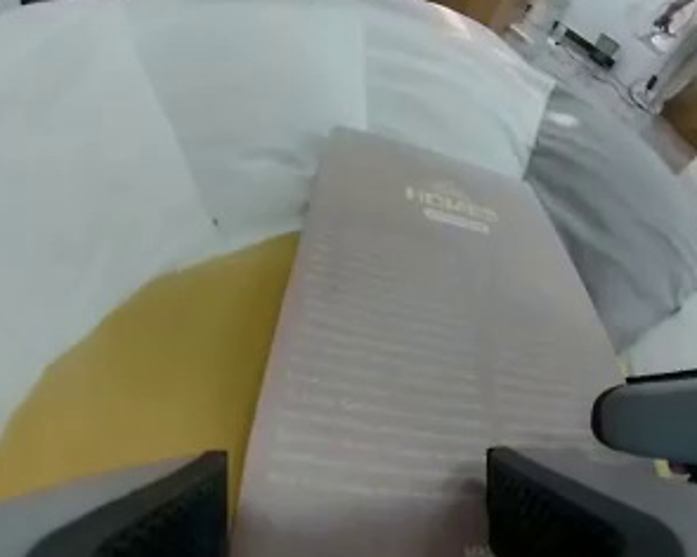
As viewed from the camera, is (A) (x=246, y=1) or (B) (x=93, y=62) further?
(A) (x=246, y=1)

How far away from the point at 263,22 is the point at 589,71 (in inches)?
114.89

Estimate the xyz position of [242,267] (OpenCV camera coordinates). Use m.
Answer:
(-0.057, -0.006, 0.187)

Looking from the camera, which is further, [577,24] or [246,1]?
[577,24]

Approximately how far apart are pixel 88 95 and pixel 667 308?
1.656 ft

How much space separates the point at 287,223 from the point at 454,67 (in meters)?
0.257

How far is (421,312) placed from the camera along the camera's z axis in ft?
0.396

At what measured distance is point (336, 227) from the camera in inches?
6.78

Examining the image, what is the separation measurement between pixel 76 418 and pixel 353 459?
0.126 metres

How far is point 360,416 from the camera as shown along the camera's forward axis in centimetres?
9.9

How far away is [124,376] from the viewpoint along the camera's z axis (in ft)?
0.480

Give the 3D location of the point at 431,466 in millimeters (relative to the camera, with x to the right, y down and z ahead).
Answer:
(24, 54, 94)

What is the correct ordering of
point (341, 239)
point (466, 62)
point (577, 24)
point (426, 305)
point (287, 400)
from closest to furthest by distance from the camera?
1. point (287, 400)
2. point (426, 305)
3. point (341, 239)
4. point (466, 62)
5. point (577, 24)

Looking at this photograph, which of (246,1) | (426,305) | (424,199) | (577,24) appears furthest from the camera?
(577,24)

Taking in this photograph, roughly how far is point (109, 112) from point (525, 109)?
38.4 centimetres

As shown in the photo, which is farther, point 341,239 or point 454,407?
point 341,239

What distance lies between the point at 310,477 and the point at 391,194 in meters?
0.158

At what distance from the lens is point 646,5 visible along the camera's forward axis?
2170mm

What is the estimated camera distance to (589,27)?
2.626m

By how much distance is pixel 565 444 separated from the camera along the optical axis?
0.109m

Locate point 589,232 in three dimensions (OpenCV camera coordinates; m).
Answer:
(0.207, -0.041, 0.271)

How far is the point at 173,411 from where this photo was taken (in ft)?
0.474

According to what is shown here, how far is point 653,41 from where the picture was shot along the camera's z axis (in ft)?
7.395
